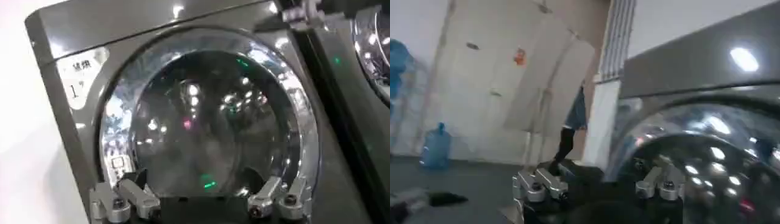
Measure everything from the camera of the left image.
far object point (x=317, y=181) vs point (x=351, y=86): point (x=351, y=86)
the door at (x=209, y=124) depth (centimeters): 64.6
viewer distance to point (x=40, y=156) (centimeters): 123.3
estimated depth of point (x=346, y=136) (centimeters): 75.3
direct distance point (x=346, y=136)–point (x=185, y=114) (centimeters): 47.4
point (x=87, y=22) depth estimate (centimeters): 60.4
